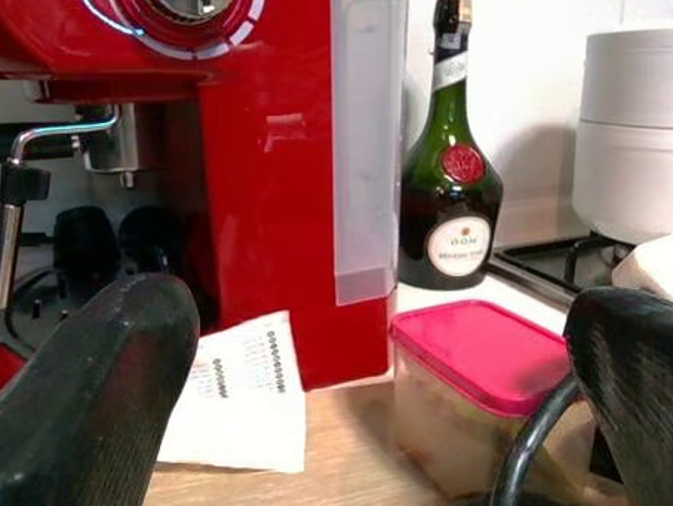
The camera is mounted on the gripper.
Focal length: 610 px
The surface at <202, 54> has a depth from the camera of 28.9 cm.
The surface at <202, 150> lies at roughly 32.0 cm from the camera.
From the surface at <197, 399> to the surface at <632, 465> it is 27.8 cm.
The surface at <260, 465> and the surface at <620, 196> sit about 35.8 cm from each other.
Measured from the camera, the surface at <197, 399> is 33.1 cm away.
